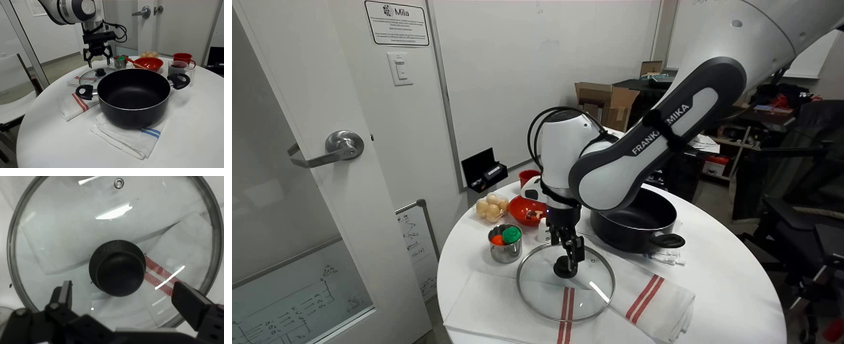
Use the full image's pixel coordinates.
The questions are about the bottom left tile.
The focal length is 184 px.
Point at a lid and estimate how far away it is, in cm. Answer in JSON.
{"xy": [118, 269], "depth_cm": 16.9}
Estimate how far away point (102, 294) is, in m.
0.244
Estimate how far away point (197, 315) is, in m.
0.127
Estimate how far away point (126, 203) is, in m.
0.210
